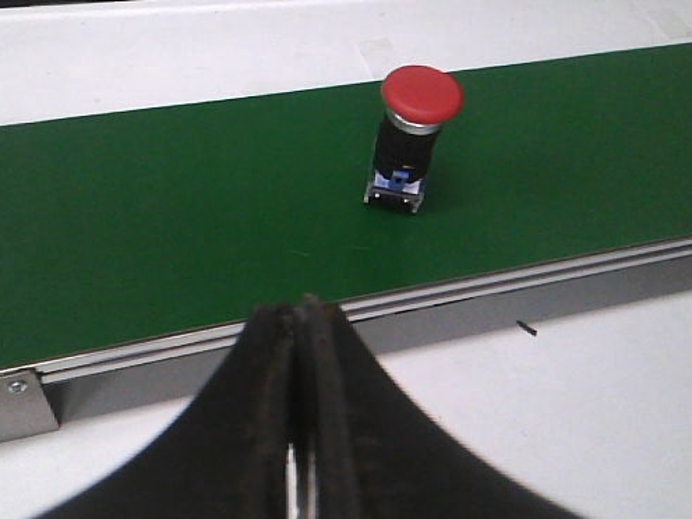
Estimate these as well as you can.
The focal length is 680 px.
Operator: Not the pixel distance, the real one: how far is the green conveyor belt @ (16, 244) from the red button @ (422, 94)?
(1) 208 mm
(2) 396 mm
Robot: 1
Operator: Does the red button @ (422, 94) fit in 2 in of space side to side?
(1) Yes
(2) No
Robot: 1
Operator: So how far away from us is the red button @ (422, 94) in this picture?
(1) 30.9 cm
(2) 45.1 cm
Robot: 1
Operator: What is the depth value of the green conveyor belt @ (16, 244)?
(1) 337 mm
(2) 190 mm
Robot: 1
